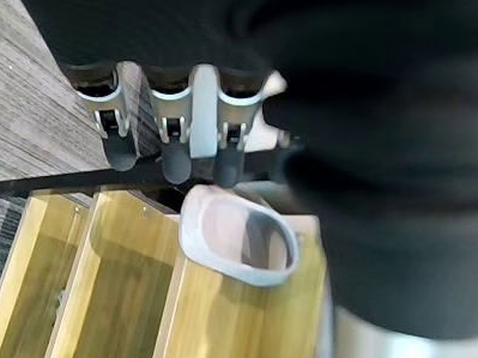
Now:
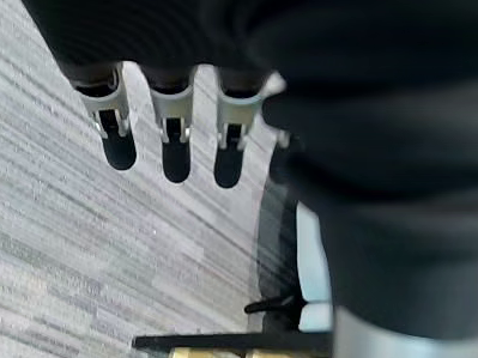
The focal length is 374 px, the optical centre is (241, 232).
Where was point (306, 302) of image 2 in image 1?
hidden
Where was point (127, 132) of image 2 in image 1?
on the gripper
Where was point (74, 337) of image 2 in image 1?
out of view
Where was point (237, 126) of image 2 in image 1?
on the gripper
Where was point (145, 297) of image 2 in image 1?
[1, 141]
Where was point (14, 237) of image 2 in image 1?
out of view
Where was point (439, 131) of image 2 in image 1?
on the gripper
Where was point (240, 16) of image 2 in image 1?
on the gripper
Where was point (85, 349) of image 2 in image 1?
out of view
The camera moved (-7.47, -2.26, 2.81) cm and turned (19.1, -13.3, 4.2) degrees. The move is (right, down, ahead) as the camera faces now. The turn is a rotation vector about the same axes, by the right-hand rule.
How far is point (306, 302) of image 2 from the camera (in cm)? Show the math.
Same point in image 1: hidden, so can't triangulate
Depth ≈ 84.5 cm
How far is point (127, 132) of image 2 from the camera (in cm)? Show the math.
Same point in image 1: it moves with the camera, so can't triangulate
Depth ≈ 17.2 cm
